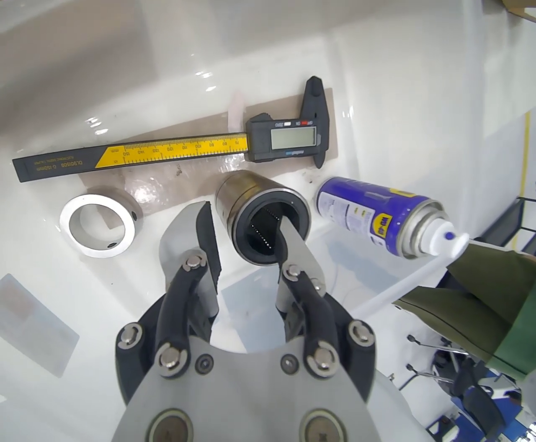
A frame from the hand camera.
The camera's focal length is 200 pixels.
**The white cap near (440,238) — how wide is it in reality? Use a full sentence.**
A grasp on the white cap near (440,238) requires a jaw opening of about 2.5 cm.

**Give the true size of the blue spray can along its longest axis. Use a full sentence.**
From one end to the other, the blue spray can is roughly 11.3 cm.

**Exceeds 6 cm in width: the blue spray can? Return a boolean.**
False

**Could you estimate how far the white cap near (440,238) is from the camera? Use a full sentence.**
From where the picture was taken, the white cap near (440,238) is about 11.2 cm away.

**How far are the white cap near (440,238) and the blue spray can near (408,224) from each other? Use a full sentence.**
Measured in 3D, the distance from the white cap near (440,238) to the blue spray can near (408,224) is 1.8 cm.

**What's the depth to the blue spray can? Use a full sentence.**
From the viewpoint of this photo, the blue spray can is 12.1 cm away.

